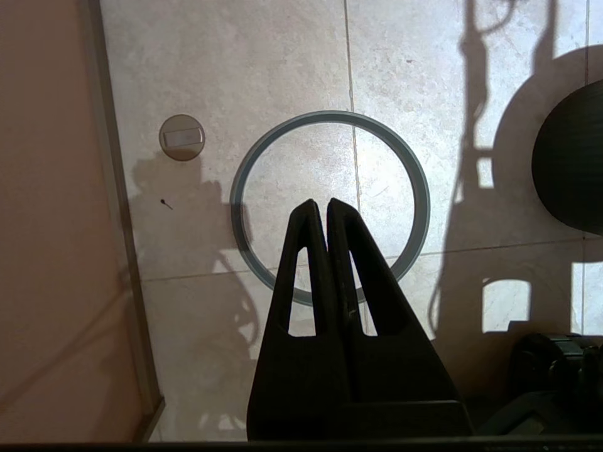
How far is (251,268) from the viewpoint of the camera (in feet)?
1.818

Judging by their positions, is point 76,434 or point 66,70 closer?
point 76,434

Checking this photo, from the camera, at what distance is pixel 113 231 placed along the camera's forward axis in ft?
1.599

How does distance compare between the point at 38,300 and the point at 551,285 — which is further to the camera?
the point at 551,285

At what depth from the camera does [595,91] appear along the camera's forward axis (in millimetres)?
492

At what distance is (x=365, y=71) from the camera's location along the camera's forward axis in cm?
53.2

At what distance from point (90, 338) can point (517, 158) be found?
1.847 feet

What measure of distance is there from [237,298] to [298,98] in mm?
278

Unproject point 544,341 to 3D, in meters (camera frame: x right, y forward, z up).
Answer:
(0.304, 0.525, -0.146)

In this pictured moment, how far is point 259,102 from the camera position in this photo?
529 mm

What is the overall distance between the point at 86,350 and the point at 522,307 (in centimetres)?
55.9

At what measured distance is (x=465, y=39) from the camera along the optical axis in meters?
0.535

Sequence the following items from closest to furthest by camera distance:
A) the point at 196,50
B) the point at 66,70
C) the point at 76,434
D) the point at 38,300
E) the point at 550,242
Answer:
the point at 38,300
the point at 76,434
the point at 66,70
the point at 196,50
the point at 550,242

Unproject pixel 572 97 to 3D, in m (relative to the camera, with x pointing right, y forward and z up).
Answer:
(0.338, 0.531, 0.161)

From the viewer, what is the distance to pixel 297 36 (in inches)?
20.48

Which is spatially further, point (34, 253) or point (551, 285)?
point (551, 285)

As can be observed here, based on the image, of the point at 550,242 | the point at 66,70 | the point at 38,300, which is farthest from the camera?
the point at 550,242

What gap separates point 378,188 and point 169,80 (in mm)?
302

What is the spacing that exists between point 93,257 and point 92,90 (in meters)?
0.193

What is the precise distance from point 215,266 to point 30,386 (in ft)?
0.889

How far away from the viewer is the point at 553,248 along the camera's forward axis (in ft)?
1.907

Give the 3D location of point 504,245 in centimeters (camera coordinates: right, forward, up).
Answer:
(27.7, 57.6, -2.8)

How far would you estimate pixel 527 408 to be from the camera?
40.4 centimetres
